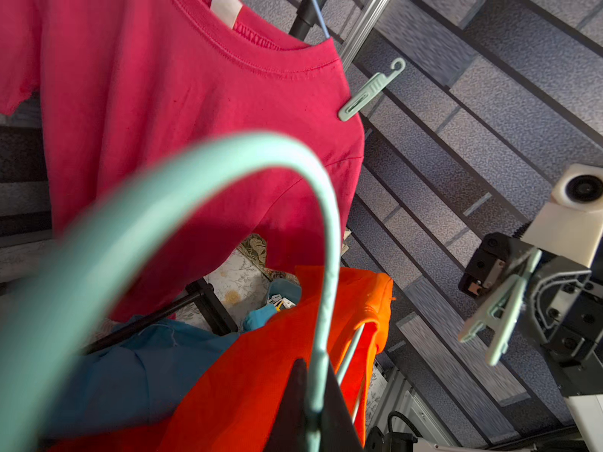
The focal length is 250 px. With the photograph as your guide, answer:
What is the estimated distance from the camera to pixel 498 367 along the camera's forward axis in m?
0.645

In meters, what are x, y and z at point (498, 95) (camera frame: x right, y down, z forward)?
(0.433, -0.268, 0.544)

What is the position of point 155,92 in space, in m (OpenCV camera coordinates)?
(-0.173, -0.149, 0.305)

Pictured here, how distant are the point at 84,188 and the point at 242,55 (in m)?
0.324

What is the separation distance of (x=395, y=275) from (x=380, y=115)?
1.431 ft

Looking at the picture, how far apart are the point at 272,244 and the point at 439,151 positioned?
500mm

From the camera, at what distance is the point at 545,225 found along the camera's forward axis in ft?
0.731

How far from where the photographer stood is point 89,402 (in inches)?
11.42

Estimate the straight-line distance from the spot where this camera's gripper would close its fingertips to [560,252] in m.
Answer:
0.244

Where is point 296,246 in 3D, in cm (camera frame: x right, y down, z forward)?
(-0.6, 3.0, 38.5)

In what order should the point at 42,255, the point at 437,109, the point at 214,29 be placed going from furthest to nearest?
1. the point at 437,109
2. the point at 42,255
3. the point at 214,29

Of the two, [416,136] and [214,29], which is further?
[416,136]

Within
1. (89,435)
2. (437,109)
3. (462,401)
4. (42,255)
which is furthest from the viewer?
(462,401)

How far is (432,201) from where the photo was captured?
0.661 meters

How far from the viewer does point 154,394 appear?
0.324 m

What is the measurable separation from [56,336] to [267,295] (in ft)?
2.054

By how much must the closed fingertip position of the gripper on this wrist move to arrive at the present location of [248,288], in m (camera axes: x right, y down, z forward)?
(-0.146, 0.109, 0.599)

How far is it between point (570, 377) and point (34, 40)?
2.163 ft

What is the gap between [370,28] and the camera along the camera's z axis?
2.223ft

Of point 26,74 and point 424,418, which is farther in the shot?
point 424,418

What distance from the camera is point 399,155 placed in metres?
0.688

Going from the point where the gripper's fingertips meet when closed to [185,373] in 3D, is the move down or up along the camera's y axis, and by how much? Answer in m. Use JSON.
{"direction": "down", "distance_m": 0.144}

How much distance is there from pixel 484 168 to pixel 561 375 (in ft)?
1.479

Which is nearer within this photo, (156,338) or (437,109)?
(156,338)

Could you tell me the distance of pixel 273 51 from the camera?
0.861 feet

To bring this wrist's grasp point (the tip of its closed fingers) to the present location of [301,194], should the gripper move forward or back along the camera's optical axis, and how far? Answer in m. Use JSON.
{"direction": "forward", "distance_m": 0.250}

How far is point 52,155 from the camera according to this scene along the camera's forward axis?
35.7 cm
